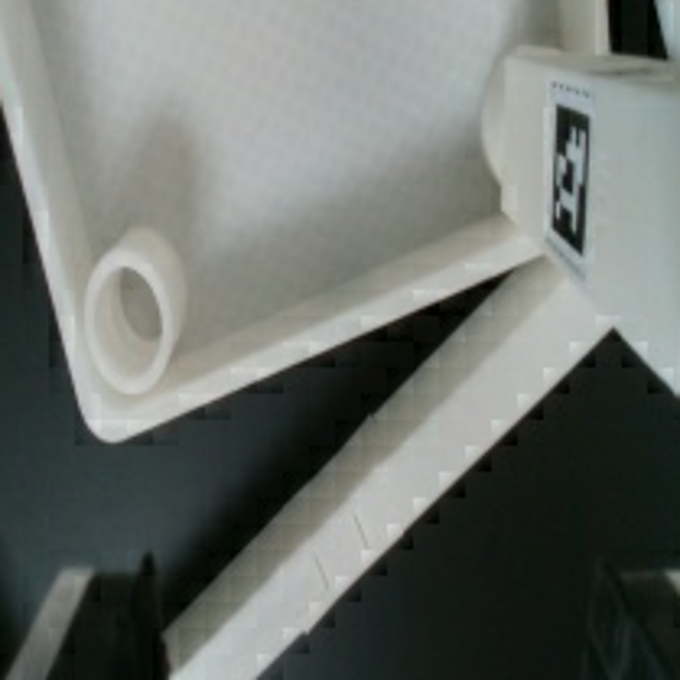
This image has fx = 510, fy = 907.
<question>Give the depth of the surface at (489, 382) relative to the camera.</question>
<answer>roughly 8.2 in</answer>
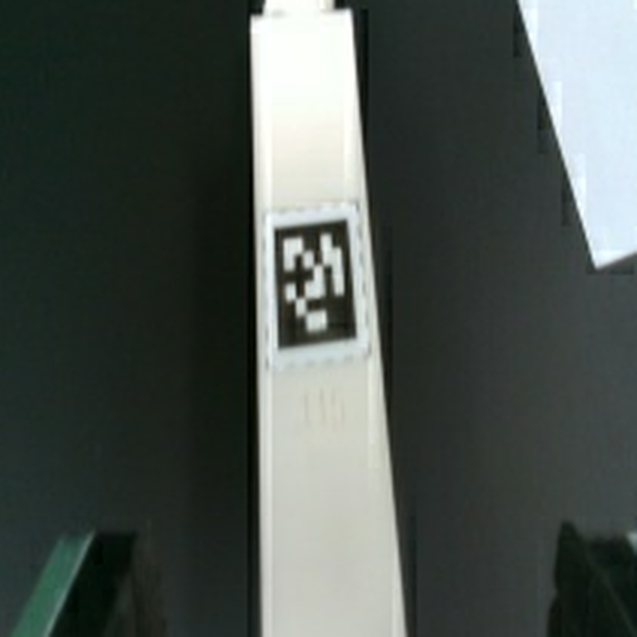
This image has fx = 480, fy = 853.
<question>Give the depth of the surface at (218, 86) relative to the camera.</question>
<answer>roughly 7.1 in</answer>
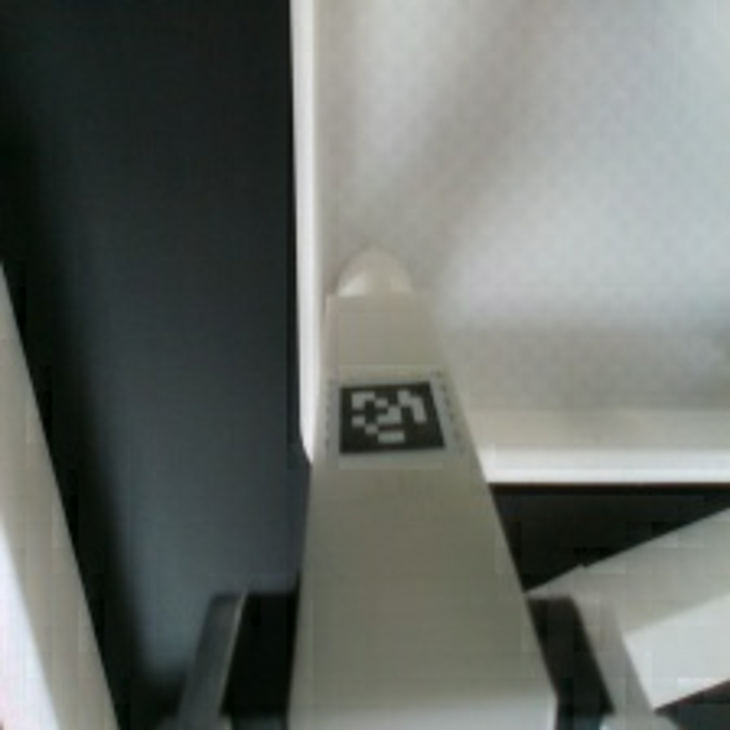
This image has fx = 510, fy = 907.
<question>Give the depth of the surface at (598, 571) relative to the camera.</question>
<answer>roughly 8.4 in</answer>
